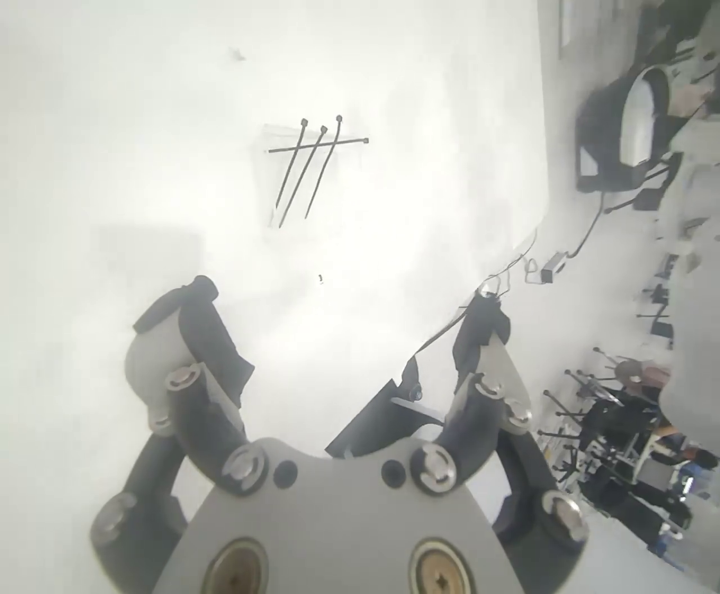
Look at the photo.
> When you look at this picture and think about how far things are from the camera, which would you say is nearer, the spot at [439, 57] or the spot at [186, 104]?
The spot at [186, 104].
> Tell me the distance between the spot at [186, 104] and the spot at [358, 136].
Approx. 6.6 inches.
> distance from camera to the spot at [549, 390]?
Approx. 100.5 inches.
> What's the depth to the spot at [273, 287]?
Approx. 10.6 inches.
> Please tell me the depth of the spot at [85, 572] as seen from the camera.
Approx. 9.1 inches.
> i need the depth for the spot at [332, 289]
Approx. 12.1 inches.
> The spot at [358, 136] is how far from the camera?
Approx. 11.2 inches.
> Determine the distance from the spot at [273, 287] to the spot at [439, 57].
Approx. 14.0 inches.
